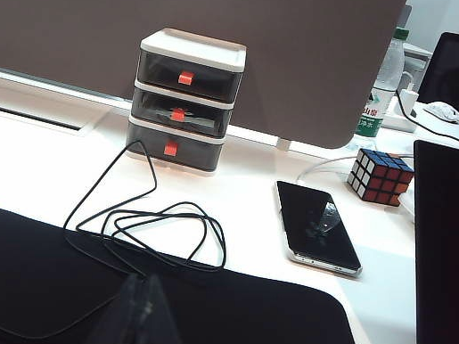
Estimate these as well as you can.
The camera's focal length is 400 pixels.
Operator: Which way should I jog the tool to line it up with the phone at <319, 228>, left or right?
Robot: right
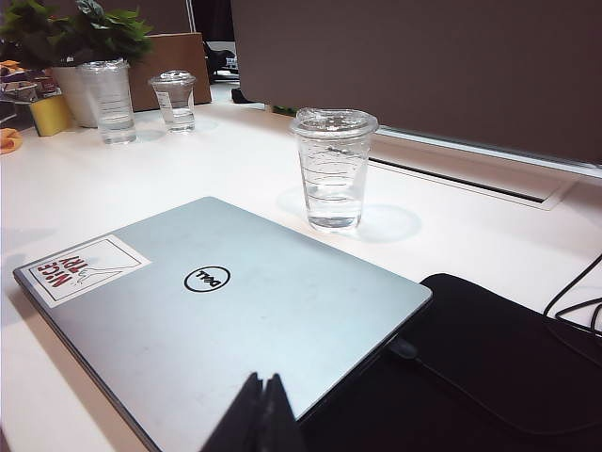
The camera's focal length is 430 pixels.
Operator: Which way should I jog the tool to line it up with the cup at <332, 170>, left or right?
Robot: right
